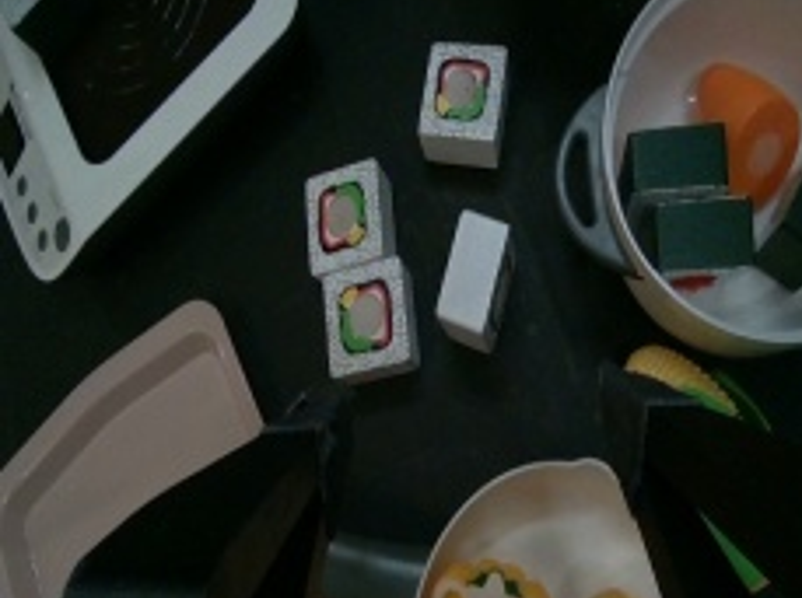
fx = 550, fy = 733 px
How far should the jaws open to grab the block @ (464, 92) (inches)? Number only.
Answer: 1.4
